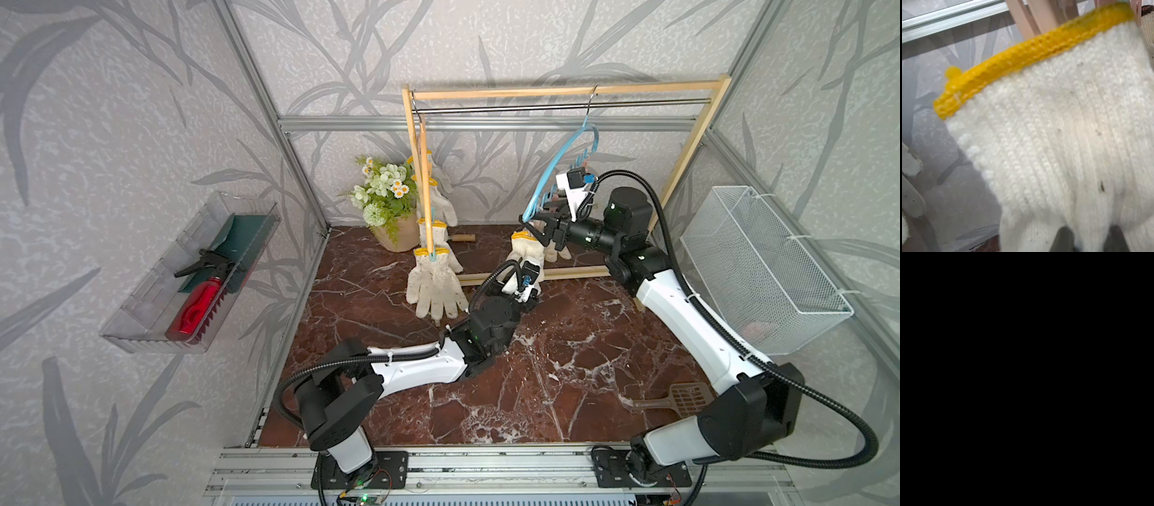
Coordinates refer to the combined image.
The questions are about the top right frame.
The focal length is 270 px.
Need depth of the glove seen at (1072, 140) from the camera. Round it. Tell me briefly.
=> Around 4 inches.
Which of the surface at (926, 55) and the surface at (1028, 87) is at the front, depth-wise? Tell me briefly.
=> The surface at (1028, 87), I think.
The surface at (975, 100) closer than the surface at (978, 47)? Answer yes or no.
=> Yes.
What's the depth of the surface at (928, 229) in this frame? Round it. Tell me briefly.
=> Looks like 24 inches.
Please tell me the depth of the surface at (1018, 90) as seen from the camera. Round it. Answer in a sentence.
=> That's 4 inches.
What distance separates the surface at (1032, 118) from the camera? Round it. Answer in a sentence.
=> I'd estimate 4 inches.
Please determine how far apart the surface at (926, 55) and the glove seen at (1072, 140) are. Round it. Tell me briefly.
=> About 18 inches apart.
